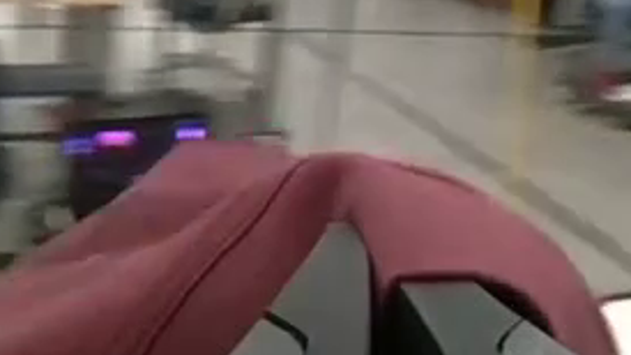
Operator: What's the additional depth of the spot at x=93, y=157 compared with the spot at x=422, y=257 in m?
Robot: 2.249
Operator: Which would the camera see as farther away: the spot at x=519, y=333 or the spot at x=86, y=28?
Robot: spot at x=86, y=28
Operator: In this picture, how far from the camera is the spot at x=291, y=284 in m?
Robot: 0.086
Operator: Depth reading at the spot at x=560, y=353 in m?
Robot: 0.069
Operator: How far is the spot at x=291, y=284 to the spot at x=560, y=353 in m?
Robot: 0.030
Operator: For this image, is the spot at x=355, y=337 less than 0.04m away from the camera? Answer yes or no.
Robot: no
